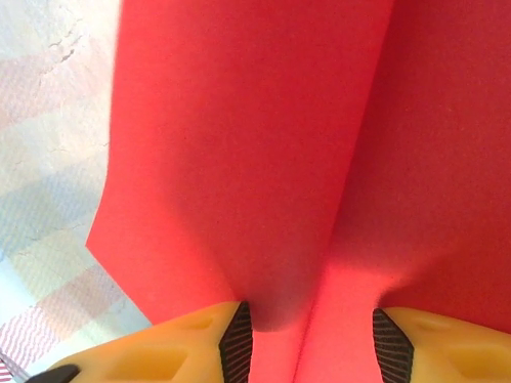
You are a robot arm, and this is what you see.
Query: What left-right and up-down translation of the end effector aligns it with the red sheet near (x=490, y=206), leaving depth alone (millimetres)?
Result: 27 millimetres to the right, then 39 millimetres up
